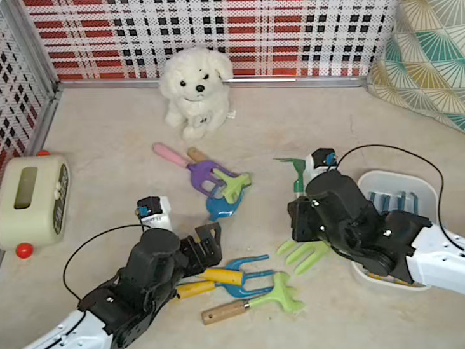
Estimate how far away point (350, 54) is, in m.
1.251
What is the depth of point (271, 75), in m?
1.297
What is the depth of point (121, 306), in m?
0.628
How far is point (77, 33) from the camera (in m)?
1.175
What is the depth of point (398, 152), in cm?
74.2
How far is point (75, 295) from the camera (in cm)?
62.0
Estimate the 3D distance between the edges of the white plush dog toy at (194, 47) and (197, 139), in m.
0.224
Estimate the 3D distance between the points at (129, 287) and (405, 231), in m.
0.379
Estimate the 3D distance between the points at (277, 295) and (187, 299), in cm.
17.0
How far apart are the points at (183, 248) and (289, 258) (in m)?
0.259
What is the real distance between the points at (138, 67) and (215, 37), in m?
0.234
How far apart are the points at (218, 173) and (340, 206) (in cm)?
46.2
